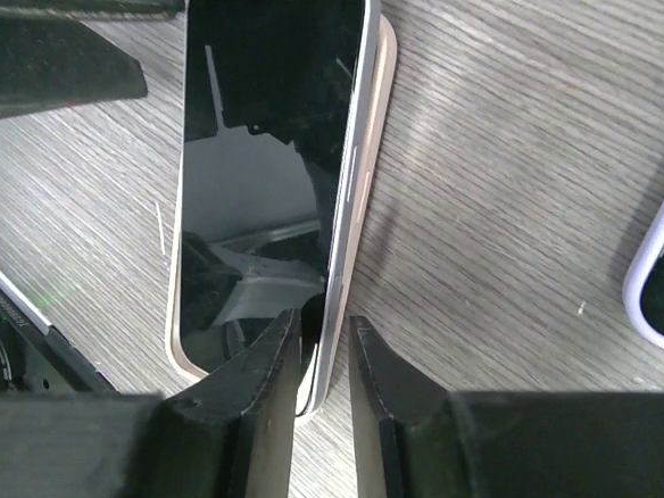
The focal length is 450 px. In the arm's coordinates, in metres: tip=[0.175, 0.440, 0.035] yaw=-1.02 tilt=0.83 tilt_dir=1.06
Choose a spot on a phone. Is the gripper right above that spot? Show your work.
Phone: pixel (280, 68)
Where the gripper would land: (324, 325)
Offset right in the picture ≈ -0.014 m
Offset up in the picture ≈ 0.082 m
Picture right, in the arm's axes = (cos(yaw), sin(yaw)) = (cos(-1.02), sin(-1.02)) = (0.523, -0.852)
Picture up, in the arm's axes = (-sin(yaw), cos(yaw)) = (0.852, 0.523)
Move = offset right · picture right + offset up · picture up = -0.014 · (0.523, -0.852) + 0.082 · (0.852, 0.523) = (0.063, 0.055) m
New position = tip + move = (0.175, 0.440) + (0.063, 0.055) = (0.238, 0.495) m
Length of the move = √(0.063² + 0.055²) = 0.084 m
Lined up (within 0.02 m)? 0.084 ≥ 0.02, so no
